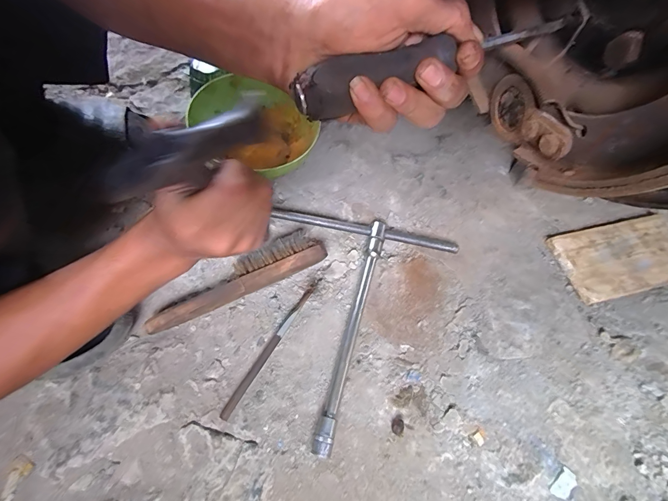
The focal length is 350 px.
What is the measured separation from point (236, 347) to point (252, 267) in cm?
10.0

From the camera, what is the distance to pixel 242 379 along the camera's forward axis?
41.4cm

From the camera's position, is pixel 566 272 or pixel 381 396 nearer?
pixel 381 396

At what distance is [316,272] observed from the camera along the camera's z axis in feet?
1.62

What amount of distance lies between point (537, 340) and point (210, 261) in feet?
1.43

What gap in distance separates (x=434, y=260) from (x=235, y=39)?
381 millimetres

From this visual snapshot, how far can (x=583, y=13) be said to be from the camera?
0.697ft

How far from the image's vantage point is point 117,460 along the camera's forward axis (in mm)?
366

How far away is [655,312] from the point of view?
448 millimetres

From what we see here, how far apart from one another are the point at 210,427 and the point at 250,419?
43 mm

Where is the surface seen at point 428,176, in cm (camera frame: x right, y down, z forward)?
(15.2, -12.0, 56.6)

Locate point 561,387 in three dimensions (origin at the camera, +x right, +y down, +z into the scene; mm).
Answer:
(270, 163, 418)

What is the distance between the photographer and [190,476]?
365 millimetres

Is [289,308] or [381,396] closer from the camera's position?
[381,396]

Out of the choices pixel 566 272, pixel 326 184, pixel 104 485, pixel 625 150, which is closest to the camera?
pixel 625 150

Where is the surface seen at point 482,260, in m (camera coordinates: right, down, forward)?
(0.211, 0.014, 0.498)

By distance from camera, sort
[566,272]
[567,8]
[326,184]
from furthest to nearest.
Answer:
[326,184] > [566,272] > [567,8]

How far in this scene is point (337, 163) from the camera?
595 millimetres

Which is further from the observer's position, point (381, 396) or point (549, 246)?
point (549, 246)

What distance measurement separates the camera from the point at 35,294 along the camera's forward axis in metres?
0.28

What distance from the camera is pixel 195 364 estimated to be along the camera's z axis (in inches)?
16.54

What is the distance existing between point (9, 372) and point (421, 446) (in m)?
0.39

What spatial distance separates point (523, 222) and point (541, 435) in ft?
0.94
